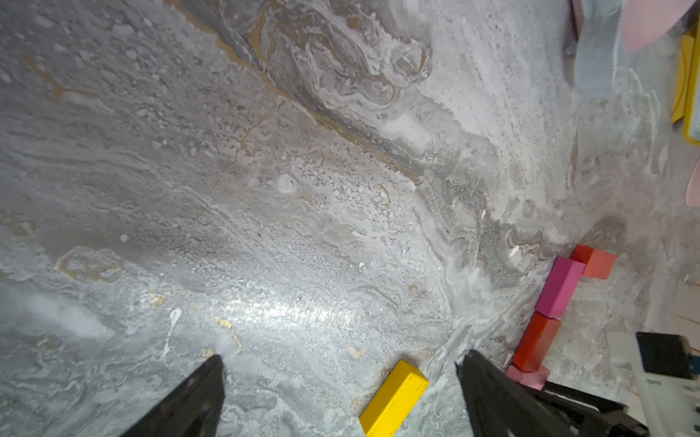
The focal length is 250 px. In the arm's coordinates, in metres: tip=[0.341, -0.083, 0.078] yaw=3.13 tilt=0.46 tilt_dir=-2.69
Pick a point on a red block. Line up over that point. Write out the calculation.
Red block: pixel (540, 333)
Going straight down, the gripper lands at: (303, 284)
Offset right in the image: about 0.250 m
Offset up in the image: about -0.102 m
Image right, in the arm's axes = (cos(yaw), sin(yaw)) = (cos(3.13), sin(3.13)) = (-1.000, 0.012)
Image up, in the arm's axes = (-sin(yaw), cos(yaw)) = (-0.012, -1.000)
Move = offset right * image right + offset up * image up = 0.250 * (-1.000, 0.012) + (-0.102) * (-0.012, -1.000) = (-0.249, 0.105) m
Target = tip + move = (0.341, -0.083) + (-0.249, 0.105) = (0.092, 0.022) m
Length of the move = sqrt((-0.249)^2 + 0.105^2) = 0.270 m
Lined up to begin with (within 0.02 m)? 0.270 >= 0.02, so no
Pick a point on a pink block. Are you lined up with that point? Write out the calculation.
Pink block: pixel (567, 270)
Going straight down, the gripper lands at: (303, 284)
Offset right in the image: about 0.267 m
Offset up in the image: about -0.037 m (measured parallel to the ground, though from here the point appears above the landing spot)
Image right, in the arm's axes = (cos(yaw), sin(yaw)) = (cos(3.13), sin(3.13)) = (-1.000, 0.012)
Image up, in the arm's axes = (-sin(yaw), cos(yaw)) = (-0.012, -1.000)
Move = offset right * image right + offset up * image up = 0.267 * (-1.000, 0.012) + (-0.037) * (-0.012, -1.000) = (-0.267, 0.040) m
Target = tip + move = (0.341, -0.083) + (-0.267, 0.040) = (0.074, -0.043) m
Length of the move = sqrt((-0.267)^2 + 0.040^2) = 0.270 m
Lined up (within 0.02 m)? 0.270 >= 0.02, so no
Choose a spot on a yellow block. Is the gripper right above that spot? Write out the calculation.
Yellow block: pixel (397, 396)
Going straight down, the gripper lands at: (303, 284)
Offset right in the image: about 0.068 m
Offset up in the image: about -0.101 m
Image right, in the arm's axes = (cos(yaw), sin(yaw)) = (cos(3.13), sin(3.13)) = (-1.000, 0.012)
Image up, in the arm's axes = (-sin(yaw), cos(yaw)) = (-0.012, -1.000)
Move = offset right * image right + offset up * image up = 0.068 * (-1.000, 0.012) + (-0.101) * (-0.012, -1.000) = (-0.067, 0.102) m
Target = tip + move = (0.341, -0.083) + (-0.067, 0.102) = (0.274, 0.019) m
Length of the move = sqrt((-0.067)^2 + 0.102^2) = 0.122 m
Lined up (within 0.02 m)? 0.122 >= 0.02, so no
